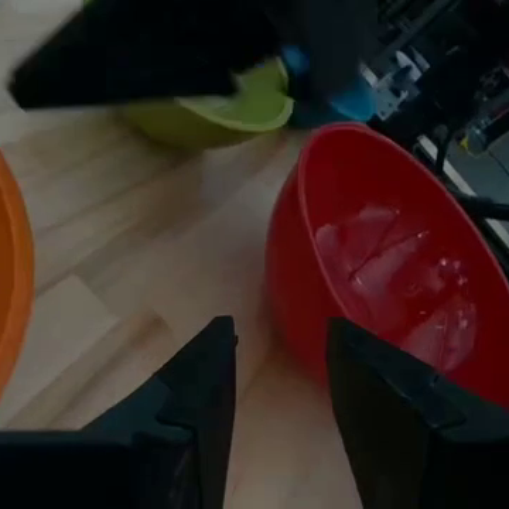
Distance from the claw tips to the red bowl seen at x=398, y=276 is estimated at 0.327 m.
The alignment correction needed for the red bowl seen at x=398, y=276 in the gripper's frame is 0.126 m to the right and 0.100 m down.
